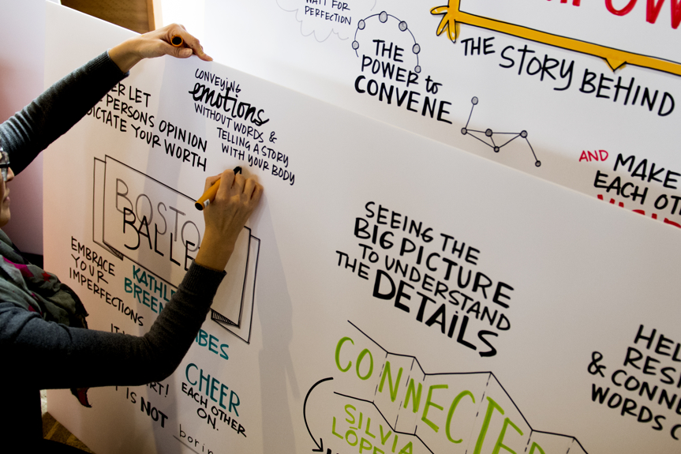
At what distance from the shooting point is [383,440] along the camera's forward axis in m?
1.18

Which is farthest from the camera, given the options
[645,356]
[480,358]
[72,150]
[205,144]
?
[72,150]

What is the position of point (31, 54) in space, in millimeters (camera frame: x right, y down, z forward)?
(-1143, -647, 2204)

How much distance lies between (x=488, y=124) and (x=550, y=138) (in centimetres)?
13

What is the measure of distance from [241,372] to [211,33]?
2.81 feet

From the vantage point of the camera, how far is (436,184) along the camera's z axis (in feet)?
3.12

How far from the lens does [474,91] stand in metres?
1.11

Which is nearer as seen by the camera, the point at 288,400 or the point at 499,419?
the point at 499,419

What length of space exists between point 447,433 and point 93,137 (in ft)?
3.56

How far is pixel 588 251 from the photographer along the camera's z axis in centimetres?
83

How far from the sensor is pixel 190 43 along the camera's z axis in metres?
1.23

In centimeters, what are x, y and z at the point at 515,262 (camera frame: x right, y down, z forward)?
(28, 6, 90)

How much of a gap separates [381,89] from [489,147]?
28 centimetres

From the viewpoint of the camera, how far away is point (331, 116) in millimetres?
1039

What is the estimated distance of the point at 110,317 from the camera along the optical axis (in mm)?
1620

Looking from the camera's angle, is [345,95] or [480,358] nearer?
[480,358]

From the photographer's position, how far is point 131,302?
154cm

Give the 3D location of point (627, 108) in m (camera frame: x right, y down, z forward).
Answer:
(0.49, -0.20, 0.94)

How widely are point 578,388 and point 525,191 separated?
33 centimetres

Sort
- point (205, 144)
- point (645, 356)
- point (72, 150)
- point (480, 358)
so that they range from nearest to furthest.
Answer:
1. point (645, 356)
2. point (480, 358)
3. point (205, 144)
4. point (72, 150)

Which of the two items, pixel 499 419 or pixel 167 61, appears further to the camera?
pixel 167 61

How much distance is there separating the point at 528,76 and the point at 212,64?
63cm

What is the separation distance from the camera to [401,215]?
101cm
